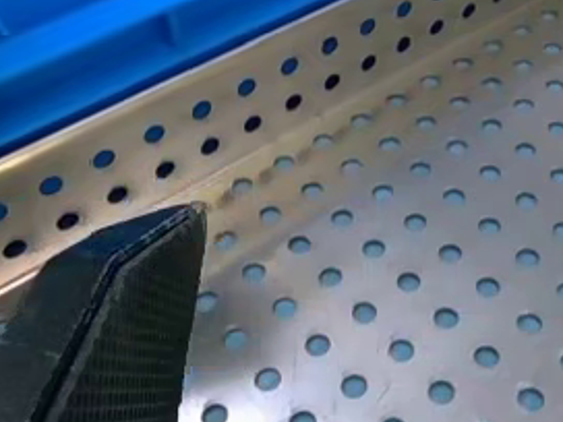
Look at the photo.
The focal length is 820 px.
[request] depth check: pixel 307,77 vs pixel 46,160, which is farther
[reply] I think pixel 307,77.
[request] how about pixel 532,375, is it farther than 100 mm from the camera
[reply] yes
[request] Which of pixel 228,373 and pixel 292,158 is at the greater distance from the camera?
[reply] Pixel 292,158, I'd say.
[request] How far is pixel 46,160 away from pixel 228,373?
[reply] Around 69 mm.
